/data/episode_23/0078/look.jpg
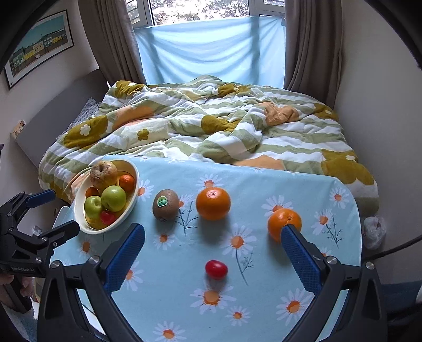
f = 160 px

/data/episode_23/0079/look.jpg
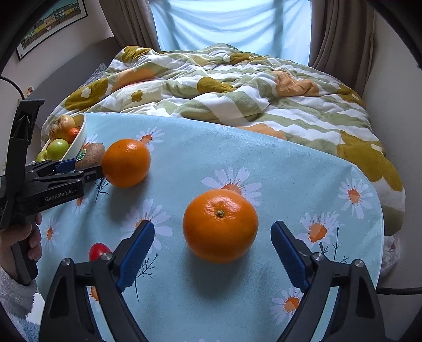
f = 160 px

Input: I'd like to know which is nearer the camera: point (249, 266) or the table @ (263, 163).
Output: Closer: point (249, 266)
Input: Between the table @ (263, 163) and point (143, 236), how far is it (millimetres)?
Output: It's about 144 mm.
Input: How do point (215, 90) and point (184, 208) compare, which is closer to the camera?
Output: The closer one is point (184, 208).
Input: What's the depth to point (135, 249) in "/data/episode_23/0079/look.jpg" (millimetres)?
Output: Approximately 79 mm.
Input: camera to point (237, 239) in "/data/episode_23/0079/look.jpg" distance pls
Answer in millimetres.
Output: About 101 mm.
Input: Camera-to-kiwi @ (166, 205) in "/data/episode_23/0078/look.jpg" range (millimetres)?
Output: Depth: 273 mm.
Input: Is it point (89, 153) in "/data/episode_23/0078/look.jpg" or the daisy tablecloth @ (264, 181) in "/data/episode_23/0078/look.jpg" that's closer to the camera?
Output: I'd say the daisy tablecloth @ (264, 181) in "/data/episode_23/0078/look.jpg".
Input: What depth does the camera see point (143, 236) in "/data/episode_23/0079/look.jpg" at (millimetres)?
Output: It's about 91 mm away.
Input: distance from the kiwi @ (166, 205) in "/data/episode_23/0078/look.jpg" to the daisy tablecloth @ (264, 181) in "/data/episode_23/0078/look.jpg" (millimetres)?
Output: Somewhere around 198 mm.
